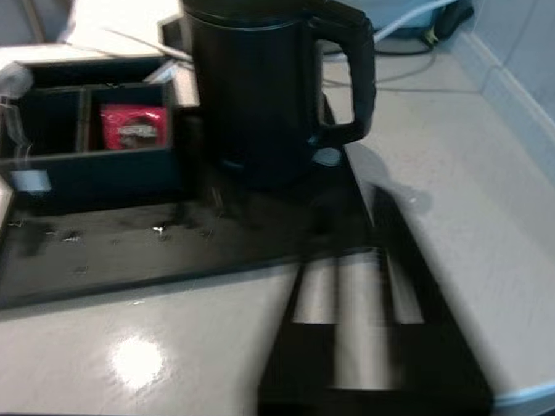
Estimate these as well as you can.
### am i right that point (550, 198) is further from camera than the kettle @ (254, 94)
yes

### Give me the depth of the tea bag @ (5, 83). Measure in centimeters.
about 41.6 cm

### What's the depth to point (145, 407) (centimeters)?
about 31.0 cm

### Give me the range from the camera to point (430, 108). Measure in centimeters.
about 53.3 cm

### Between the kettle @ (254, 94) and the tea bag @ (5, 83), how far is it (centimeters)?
about 25.1 cm

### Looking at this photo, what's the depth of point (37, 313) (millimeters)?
about 365 mm

